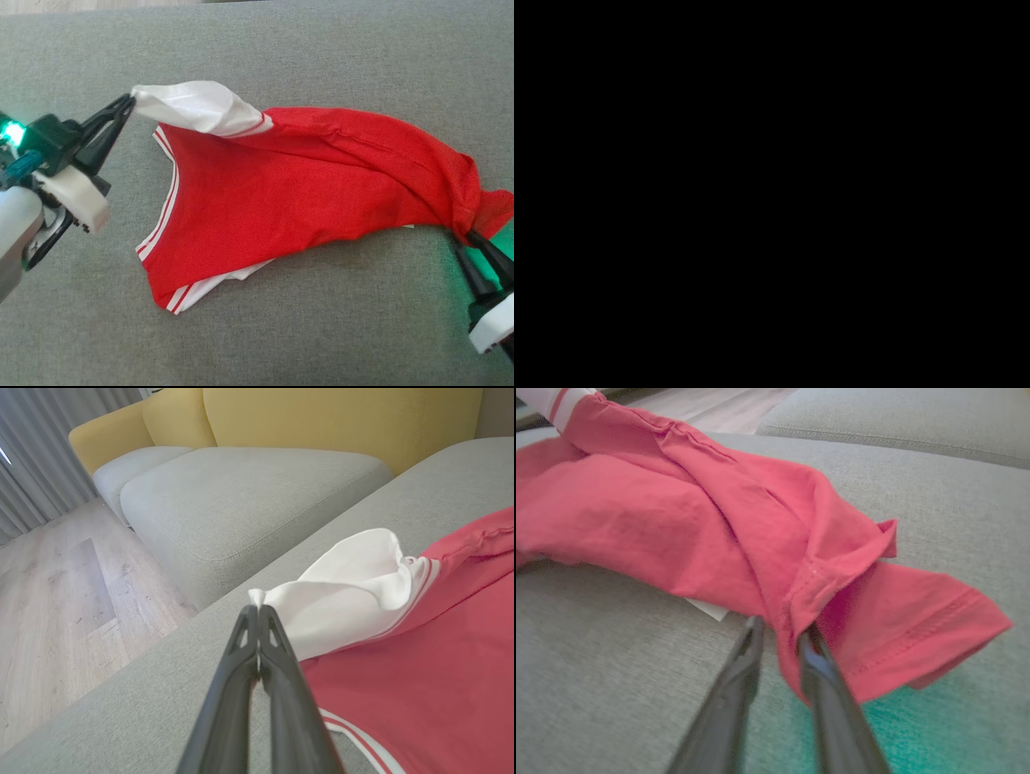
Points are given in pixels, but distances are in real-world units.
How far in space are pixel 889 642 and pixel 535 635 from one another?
0.164 m

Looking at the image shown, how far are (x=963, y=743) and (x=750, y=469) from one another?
0.168m

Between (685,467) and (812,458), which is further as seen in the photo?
(812,458)

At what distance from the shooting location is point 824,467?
9.31 inches

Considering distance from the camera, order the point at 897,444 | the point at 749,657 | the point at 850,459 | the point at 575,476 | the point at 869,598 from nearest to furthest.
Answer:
the point at 749,657
the point at 869,598
the point at 575,476
the point at 850,459
the point at 897,444

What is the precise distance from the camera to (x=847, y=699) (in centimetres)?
6.3

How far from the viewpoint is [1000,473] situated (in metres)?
0.241

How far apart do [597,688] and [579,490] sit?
10.0 cm

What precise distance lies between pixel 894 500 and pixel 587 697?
0.217 m

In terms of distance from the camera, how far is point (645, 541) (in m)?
0.127

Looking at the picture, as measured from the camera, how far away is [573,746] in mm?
95

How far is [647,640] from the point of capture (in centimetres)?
12.2

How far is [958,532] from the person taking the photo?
16.9 centimetres

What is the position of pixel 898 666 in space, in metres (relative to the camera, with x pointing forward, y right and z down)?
(0.088, 0.043, 0.029)

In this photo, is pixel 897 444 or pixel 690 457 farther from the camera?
pixel 897 444

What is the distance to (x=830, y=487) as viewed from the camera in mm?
143

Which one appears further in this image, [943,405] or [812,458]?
[943,405]

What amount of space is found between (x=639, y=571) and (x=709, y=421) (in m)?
1.735

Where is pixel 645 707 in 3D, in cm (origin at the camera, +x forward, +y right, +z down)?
(10.3, -5.2, 5.1)

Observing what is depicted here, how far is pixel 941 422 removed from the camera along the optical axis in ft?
1.390

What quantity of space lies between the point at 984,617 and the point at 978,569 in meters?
0.079

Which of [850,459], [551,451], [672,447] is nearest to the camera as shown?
[672,447]

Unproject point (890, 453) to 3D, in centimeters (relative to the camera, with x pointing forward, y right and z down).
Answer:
(27.6, 12.1, -13.0)
